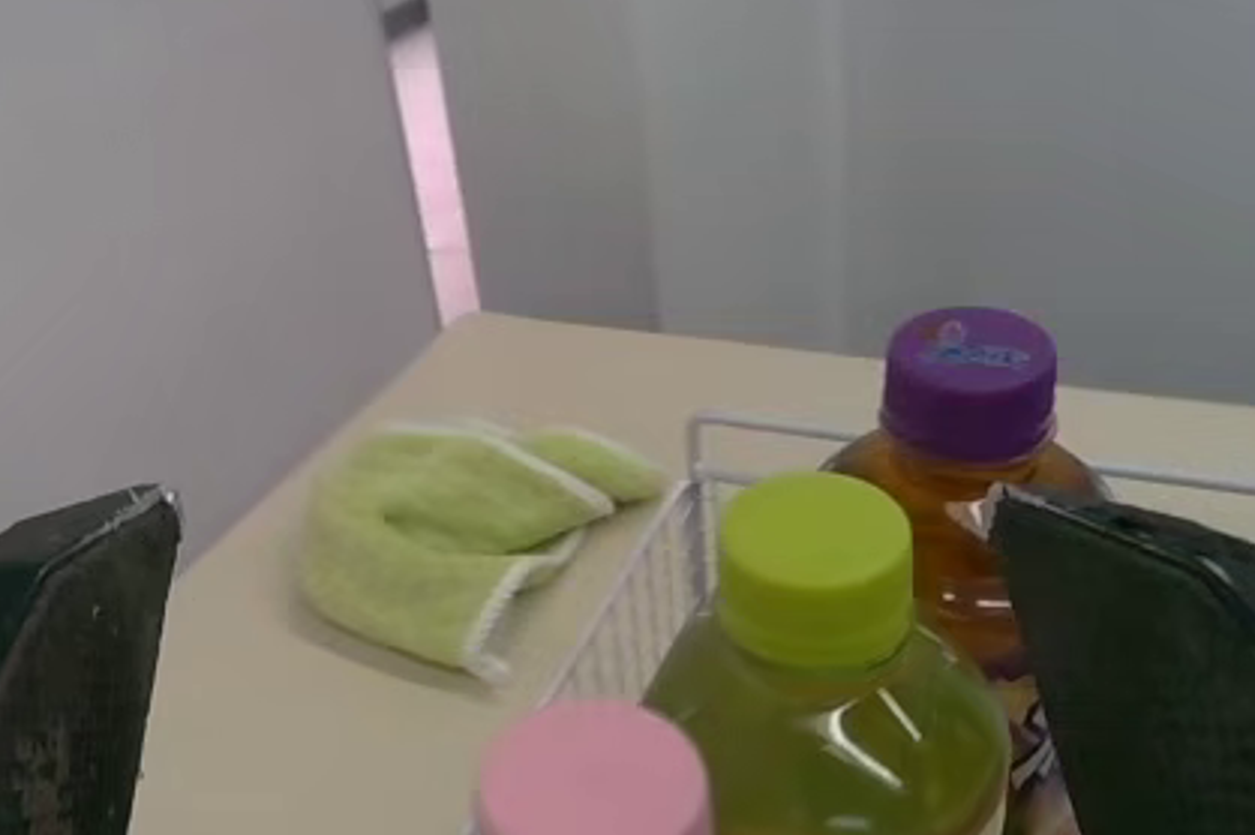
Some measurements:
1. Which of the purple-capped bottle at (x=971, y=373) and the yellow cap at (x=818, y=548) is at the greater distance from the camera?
The purple-capped bottle
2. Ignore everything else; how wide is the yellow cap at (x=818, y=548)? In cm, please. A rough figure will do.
Around 3 centimetres
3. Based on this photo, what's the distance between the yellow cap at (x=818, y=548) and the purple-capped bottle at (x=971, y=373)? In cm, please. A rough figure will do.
Around 6 centimetres
